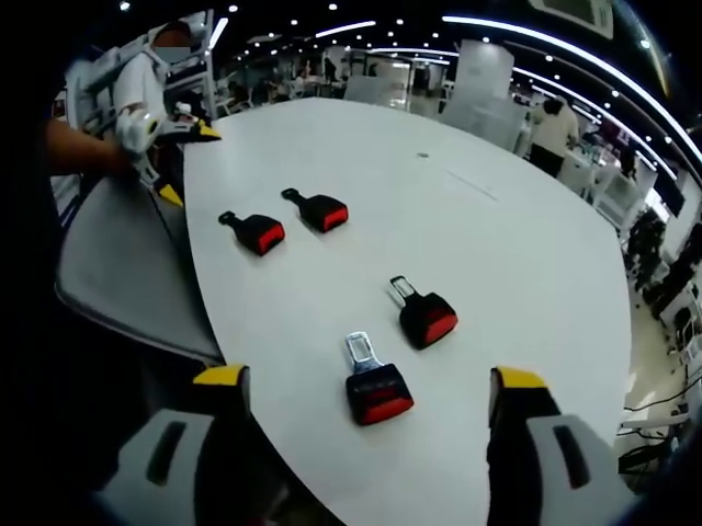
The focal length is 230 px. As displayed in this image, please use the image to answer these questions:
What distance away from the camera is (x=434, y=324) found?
0.212 m

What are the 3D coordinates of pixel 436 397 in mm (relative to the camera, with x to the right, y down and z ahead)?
(73, 122, 185)

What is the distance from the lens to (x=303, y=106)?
3.907 feet

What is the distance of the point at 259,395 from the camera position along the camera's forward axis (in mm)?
179

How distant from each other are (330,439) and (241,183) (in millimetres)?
505

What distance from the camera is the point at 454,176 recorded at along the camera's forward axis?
1.621 ft

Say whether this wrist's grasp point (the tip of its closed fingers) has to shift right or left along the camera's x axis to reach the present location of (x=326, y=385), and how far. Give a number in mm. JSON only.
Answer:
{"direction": "left", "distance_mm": 34}

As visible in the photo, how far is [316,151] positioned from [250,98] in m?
5.060

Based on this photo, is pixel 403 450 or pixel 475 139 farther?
pixel 475 139

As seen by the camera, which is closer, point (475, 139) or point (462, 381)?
point (462, 381)

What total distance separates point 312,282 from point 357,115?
100.0cm

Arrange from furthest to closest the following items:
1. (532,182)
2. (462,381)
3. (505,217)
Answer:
(532,182), (505,217), (462,381)

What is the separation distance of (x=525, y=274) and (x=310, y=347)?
0.324m

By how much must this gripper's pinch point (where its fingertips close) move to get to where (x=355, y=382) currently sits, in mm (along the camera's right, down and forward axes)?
(-6, 32, 47)

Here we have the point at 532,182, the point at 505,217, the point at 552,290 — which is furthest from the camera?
the point at 532,182

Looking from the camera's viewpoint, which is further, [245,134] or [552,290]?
[245,134]

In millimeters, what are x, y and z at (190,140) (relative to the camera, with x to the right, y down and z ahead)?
(-303, -229, 288)

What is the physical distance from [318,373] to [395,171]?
0.442 m

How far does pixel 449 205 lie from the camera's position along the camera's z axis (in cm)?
40.1

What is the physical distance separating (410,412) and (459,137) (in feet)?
3.208

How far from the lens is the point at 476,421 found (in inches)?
6.48

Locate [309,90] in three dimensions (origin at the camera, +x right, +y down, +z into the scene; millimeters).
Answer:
(-1014, -3715, 3730)

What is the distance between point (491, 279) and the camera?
28.3 cm

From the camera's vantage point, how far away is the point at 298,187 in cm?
42.6

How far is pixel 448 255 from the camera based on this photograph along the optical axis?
31.0cm

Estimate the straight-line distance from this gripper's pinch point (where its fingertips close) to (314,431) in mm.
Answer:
98

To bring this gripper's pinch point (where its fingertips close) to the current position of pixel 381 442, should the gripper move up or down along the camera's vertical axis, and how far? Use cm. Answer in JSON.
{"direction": "down", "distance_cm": 8.9}
